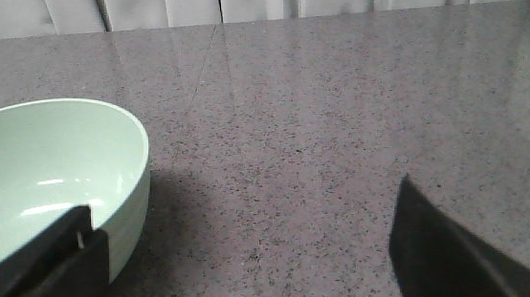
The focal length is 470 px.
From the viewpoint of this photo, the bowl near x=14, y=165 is 39.6 centimetres away.
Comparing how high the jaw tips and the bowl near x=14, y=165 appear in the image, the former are lower.
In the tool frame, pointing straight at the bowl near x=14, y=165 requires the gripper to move down.
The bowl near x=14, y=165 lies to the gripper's left.
